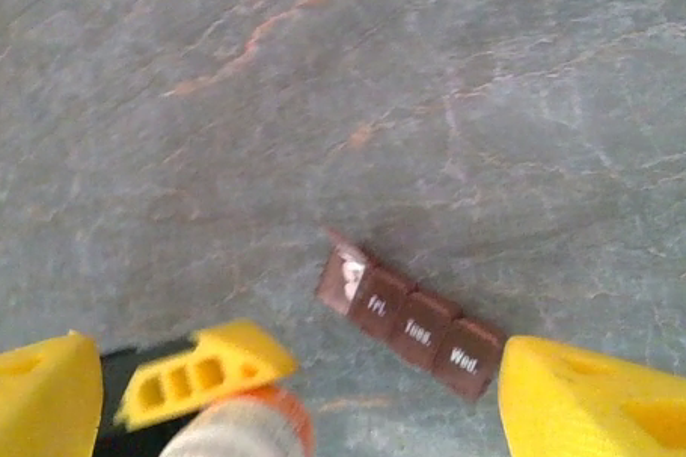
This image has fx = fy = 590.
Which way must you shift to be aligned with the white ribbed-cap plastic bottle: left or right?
Left, that's it.
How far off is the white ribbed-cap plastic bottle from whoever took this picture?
Roughly 16.2 centimetres.
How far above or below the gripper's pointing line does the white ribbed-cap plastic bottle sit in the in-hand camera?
7.6 centimetres down.
